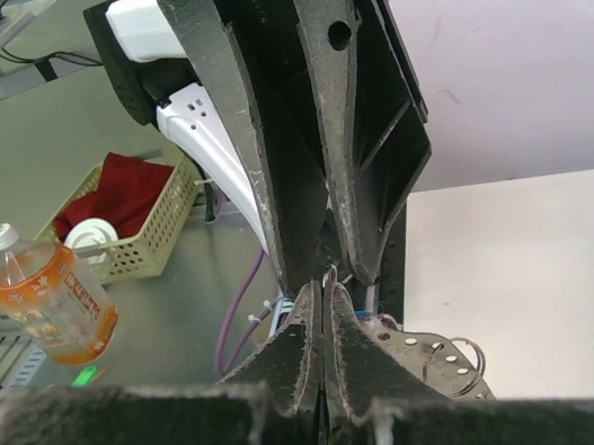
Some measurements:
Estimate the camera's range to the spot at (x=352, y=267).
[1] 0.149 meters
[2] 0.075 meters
[1] 0.149 meters

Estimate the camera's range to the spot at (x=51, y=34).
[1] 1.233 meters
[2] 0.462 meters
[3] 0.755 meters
[3] 0.755 meters

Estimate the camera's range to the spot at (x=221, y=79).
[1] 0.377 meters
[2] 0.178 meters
[2] 0.178 meters

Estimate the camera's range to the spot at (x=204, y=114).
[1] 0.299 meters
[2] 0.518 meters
[2] 0.518 meters

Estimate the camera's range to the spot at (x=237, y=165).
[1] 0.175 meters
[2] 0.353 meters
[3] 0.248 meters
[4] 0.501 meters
[4] 0.501 meters

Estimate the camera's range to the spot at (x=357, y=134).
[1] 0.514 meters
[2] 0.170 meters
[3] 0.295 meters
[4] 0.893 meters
[2] 0.170 meters

